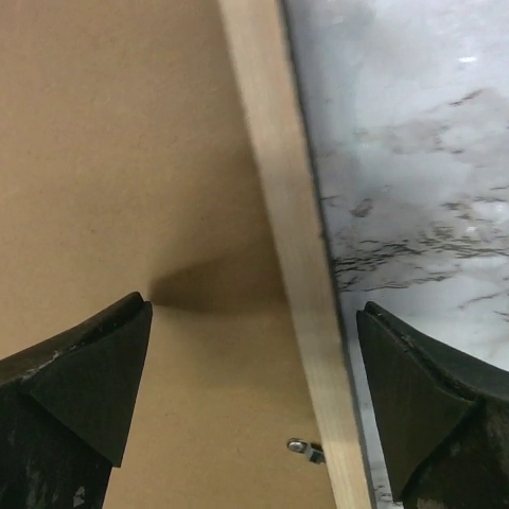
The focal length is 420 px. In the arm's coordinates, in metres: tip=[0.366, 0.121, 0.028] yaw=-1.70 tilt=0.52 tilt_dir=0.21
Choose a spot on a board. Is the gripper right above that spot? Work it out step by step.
Board: pixel (74, 138)
Where the gripper would land: (256, 303)
Gap right in the picture: about -0.060 m
Gap up in the picture: about 0.061 m
Picture right, in the arm's axes = (cos(yaw), sin(yaw)) = (cos(-1.70), sin(-1.70)) = (-0.129, -0.992)
Picture up, in the arm's axes = (-sin(yaw), cos(yaw)) = (0.992, -0.129)
Move = gap right * picture right + gap up * picture up = -0.060 * (-0.129, -0.992) + 0.061 * (0.992, -0.129) = (0.068, 0.052) m
New position = tip + move = (0.366, 0.121) + (0.068, 0.052) = (0.434, 0.173) m
Distance to move = sqrt(0.068^2 + 0.052^2) = 0.086 m
Lined up (within 0.02 m)? 0.086 >= 0.02, so no
